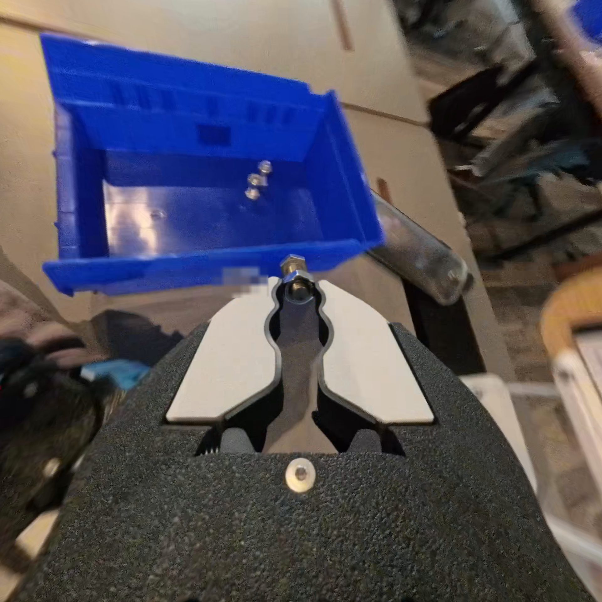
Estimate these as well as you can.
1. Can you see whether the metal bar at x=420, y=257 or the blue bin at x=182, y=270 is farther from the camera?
The metal bar is deeper.
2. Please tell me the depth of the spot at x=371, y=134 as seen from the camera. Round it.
Around 19 inches.
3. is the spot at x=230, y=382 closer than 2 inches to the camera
No.
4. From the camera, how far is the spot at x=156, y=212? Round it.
Around 12 inches.
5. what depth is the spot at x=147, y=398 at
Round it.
3 inches.
